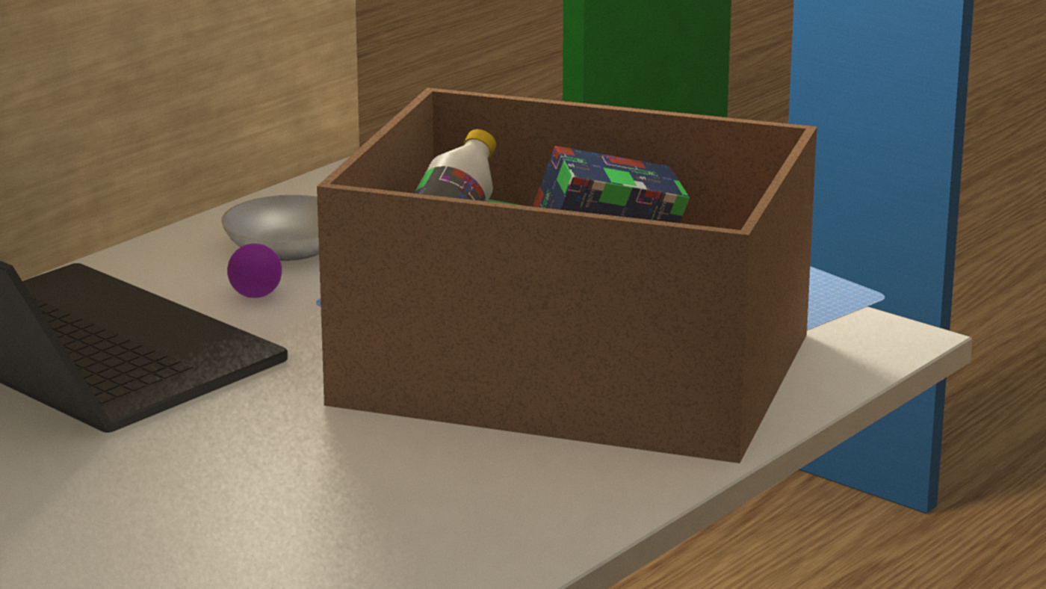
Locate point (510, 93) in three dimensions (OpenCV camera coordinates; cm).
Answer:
(-3.0, -48.8, 605.2)

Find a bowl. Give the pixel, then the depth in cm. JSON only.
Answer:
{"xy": [276, 225], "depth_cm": 275.2}

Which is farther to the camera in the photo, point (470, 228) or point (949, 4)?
point (949, 4)

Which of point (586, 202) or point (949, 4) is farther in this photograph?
point (949, 4)

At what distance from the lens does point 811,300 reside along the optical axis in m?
2.58

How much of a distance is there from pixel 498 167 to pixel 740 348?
432 millimetres

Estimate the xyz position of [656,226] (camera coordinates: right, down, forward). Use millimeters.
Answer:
(116, -60, 2176)

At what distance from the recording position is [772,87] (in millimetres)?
6096

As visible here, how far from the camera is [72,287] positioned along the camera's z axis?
8.480 ft

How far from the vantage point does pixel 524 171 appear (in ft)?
8.27

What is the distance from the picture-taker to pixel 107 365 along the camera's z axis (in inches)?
94.64

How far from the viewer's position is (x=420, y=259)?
88.96 inches

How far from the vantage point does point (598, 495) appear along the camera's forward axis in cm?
218.3

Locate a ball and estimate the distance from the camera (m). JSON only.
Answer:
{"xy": [254, 270], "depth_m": 2.555}

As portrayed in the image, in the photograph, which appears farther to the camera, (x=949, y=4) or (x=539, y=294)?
(x=949, y=4)

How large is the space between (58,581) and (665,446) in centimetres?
56.0

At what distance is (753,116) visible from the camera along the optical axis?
19.334ft

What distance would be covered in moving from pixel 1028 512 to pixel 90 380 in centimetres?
210.4

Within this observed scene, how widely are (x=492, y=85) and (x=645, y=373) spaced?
3.92m
